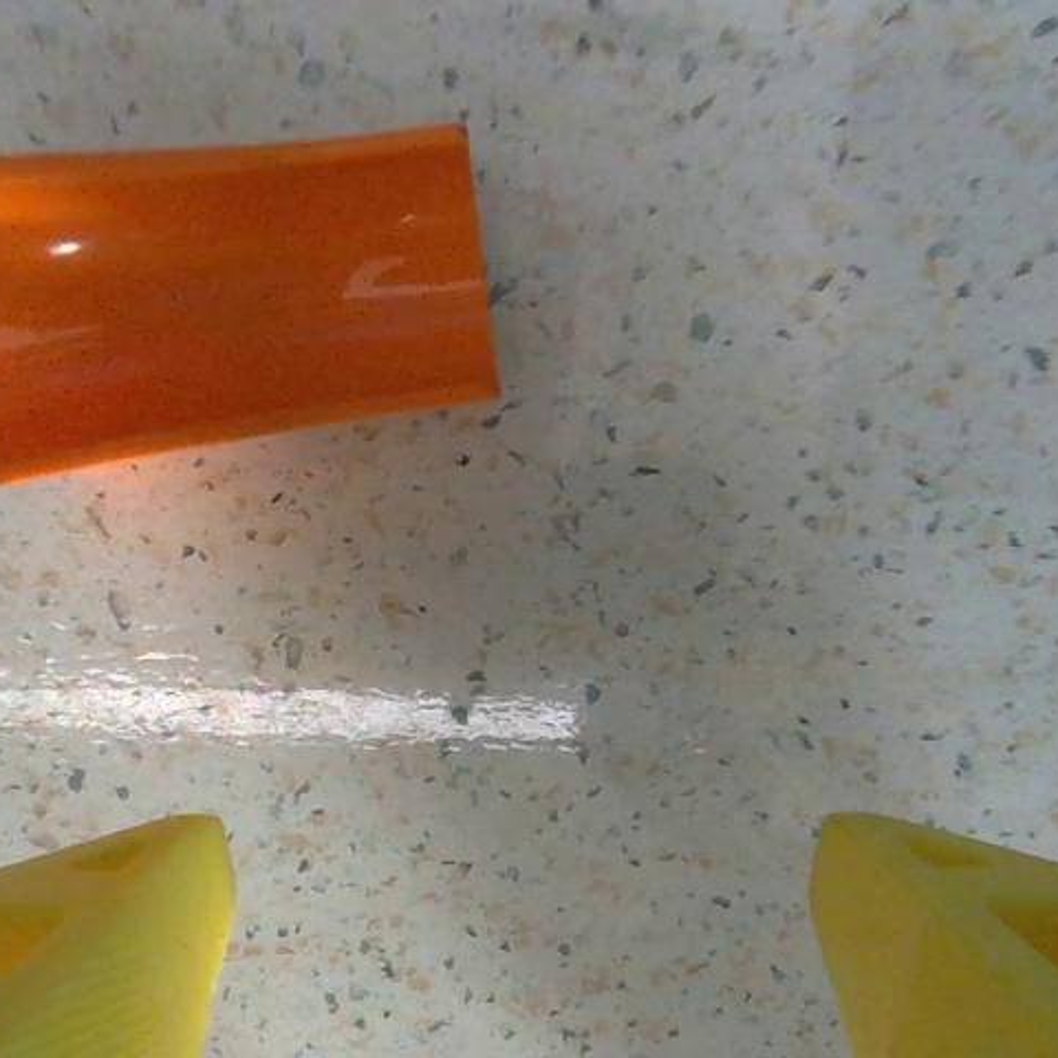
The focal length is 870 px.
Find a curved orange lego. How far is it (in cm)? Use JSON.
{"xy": [115, 307], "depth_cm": 9.8}
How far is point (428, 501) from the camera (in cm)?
12.7
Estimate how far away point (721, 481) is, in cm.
12.8
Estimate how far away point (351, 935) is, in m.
0.15
